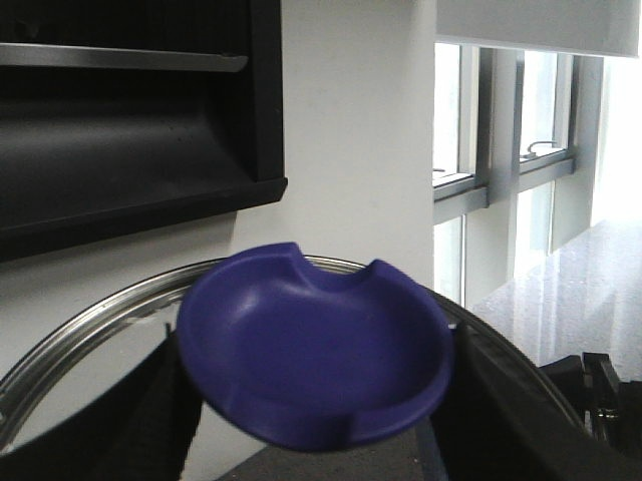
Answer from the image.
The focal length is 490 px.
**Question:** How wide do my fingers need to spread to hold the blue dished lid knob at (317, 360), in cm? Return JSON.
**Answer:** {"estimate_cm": 6}

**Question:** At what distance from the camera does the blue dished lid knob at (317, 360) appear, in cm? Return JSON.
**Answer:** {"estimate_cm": 11}

